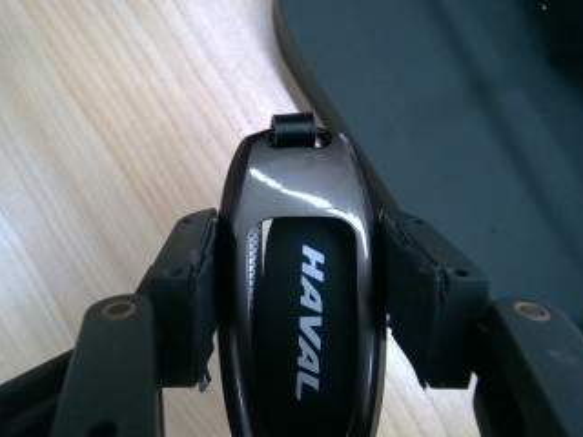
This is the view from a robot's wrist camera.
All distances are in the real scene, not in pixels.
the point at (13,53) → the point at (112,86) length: 5.7 centimetres.
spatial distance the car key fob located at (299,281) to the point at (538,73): 23.8 centimetres.
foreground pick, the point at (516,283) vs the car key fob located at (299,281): The car key fob located at (299,281).
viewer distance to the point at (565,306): 23.8 centimetres.
